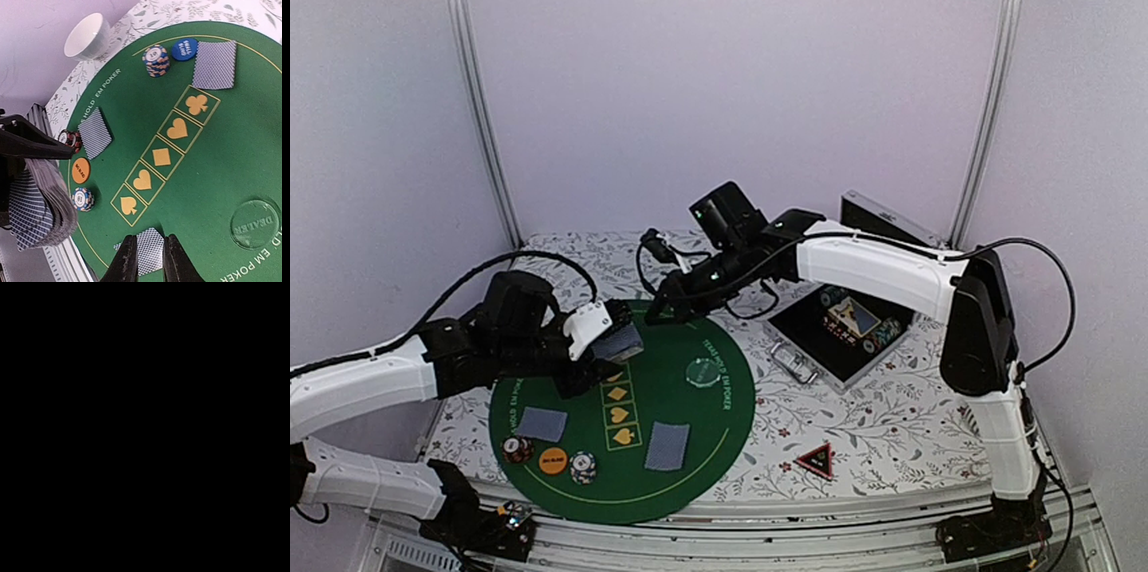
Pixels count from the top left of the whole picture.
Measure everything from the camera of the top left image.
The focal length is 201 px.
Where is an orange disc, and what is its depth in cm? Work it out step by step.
Pixel: (80, 170)
Endpoints: (80, 157), (80, 183)
Apparent span = 183 - 157 = 26 px
Physical span: about 4.9 cm
Distance = focal length * physical span / apparent span = 201 * 4.9 / 26 = 37.9 cm
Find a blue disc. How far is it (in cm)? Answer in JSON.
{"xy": [184, 48], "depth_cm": 30.4}
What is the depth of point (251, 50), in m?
0.247
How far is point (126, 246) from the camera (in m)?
0.079
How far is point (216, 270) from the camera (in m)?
0.206
